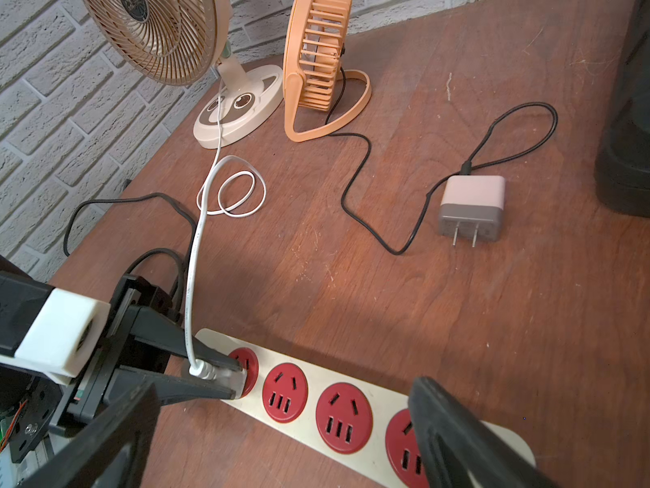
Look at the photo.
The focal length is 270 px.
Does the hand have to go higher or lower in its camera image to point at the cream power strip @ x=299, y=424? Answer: Down.
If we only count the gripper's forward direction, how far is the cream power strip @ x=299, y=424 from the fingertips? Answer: 4.8 cm.
